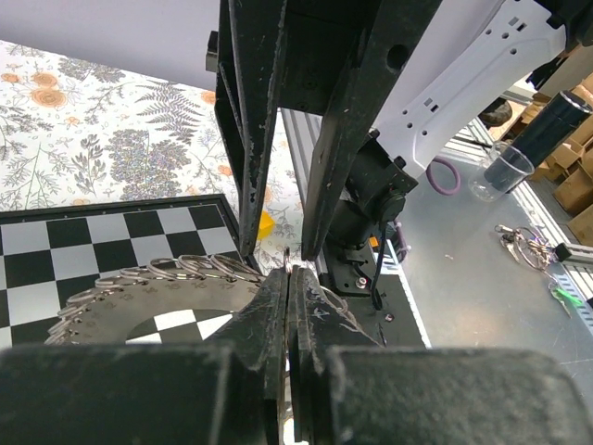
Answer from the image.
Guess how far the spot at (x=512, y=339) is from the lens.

Approximately 0.544 meters

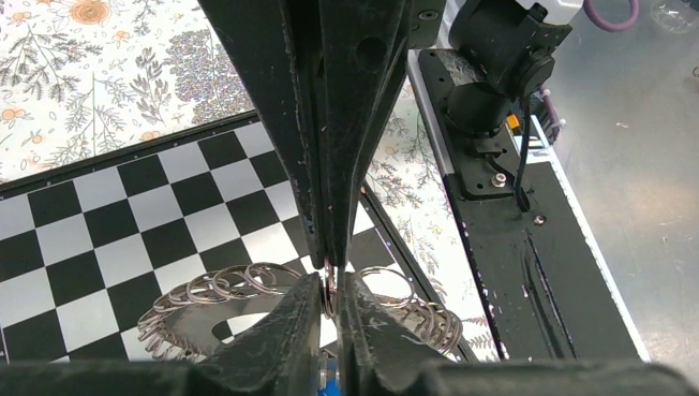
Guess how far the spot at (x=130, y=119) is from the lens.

Approximately 0.442 meters

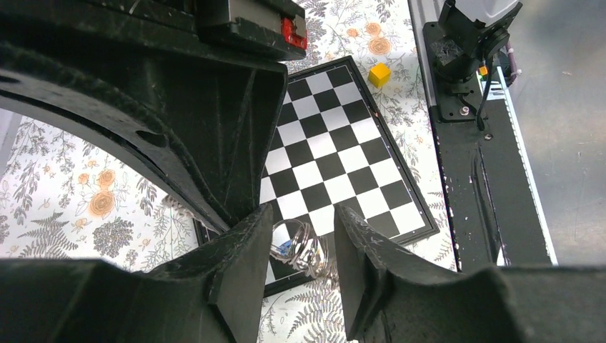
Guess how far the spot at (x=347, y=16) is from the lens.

Approximately 0.573 meters

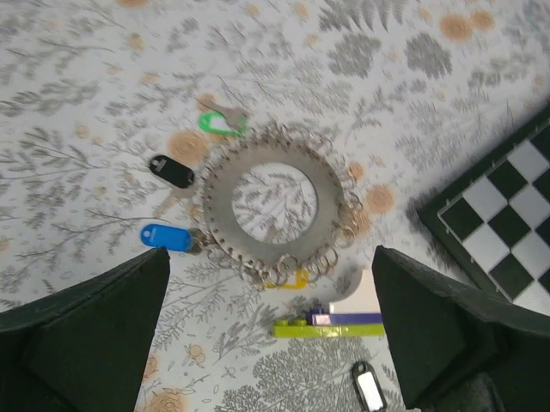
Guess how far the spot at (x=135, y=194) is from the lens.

Approximately 0.361 meters

